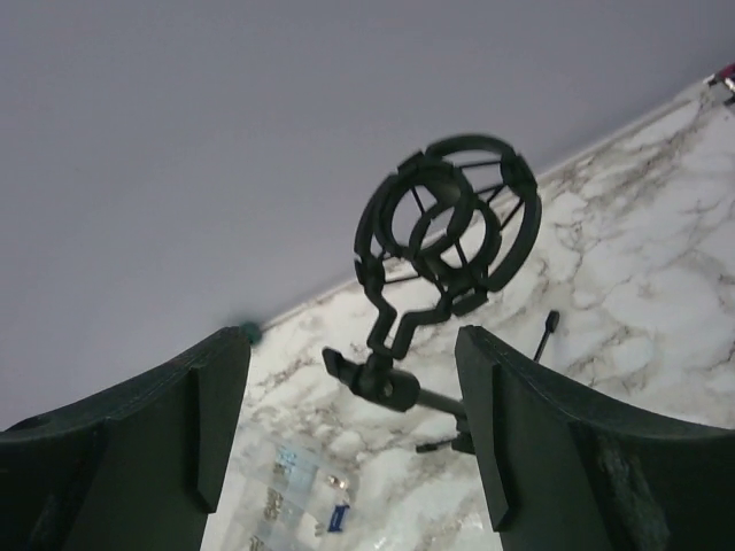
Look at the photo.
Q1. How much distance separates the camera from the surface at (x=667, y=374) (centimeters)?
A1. The range from the camera to the surface at (x=667, y=374) is 37.8 centimeters.

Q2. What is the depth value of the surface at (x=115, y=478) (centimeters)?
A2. Along the camera's viewing axis, the surface at (x=115, y=478) is 7.2 centimeters out.

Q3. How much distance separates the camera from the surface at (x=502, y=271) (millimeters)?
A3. The range from the camera to the surface at (x=502, y=271) is 203 millimeters.

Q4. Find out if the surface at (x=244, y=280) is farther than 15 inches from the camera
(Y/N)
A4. Y

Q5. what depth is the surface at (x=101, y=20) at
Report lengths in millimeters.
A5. The estimated depth of the surface at (x=101, y=20) from the camera is 284 millimeters.

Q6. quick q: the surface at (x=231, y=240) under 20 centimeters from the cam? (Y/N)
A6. N

